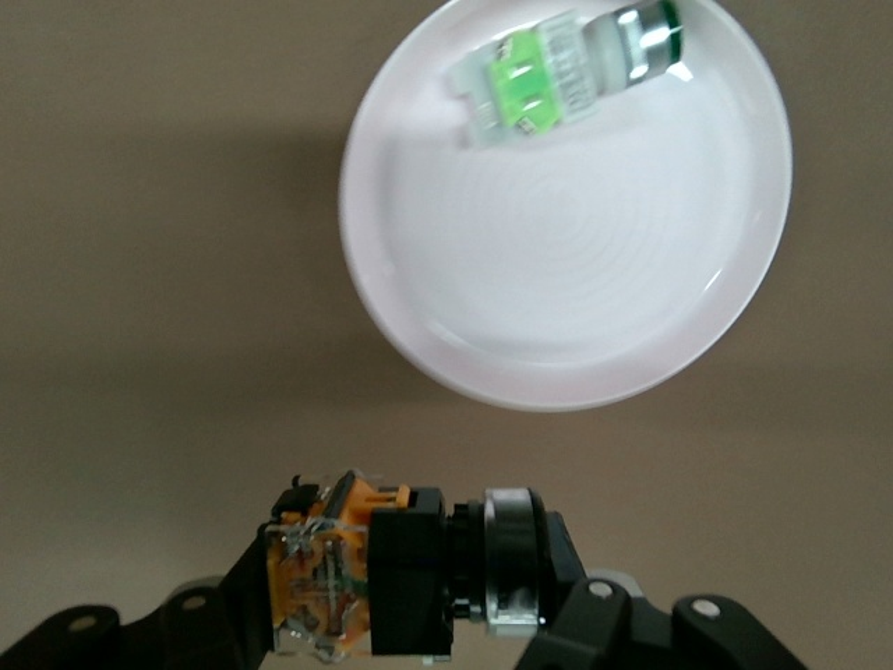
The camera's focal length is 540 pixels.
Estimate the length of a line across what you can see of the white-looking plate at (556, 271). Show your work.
Physical size ≈ 18.3 cm
Edges: (341, 205), (787, 205)
Size in pixels = 787 − 341 = 446 px
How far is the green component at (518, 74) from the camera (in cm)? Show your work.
Physical size ≈ 3.4 cm
Edges: (507, 38), (536, 132)
Size in pixels = √((536 − 507)² + (132 − 38)²) = 98 px
Distance = focal length × physical size ÷ size in pixels = 540 × 3.4 ÷ 98 = 18.7 cm
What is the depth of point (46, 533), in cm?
34.8
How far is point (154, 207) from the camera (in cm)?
25.5
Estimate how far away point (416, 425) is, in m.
0.294
